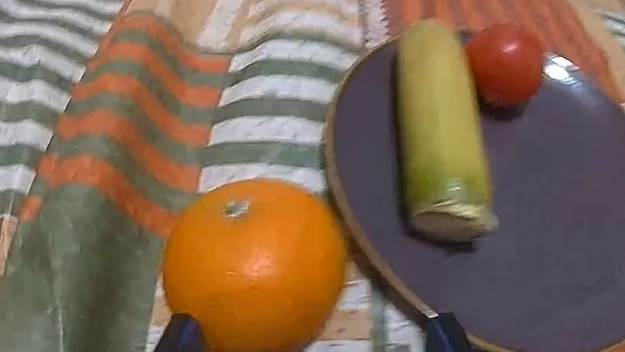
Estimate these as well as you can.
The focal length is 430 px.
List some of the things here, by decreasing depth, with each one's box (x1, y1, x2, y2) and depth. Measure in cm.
- red tomato: [466, 23, 546, 107]; 19.3 cm
- yellow green corn cob: [397, 20, 497, 242]; 15.3 cm

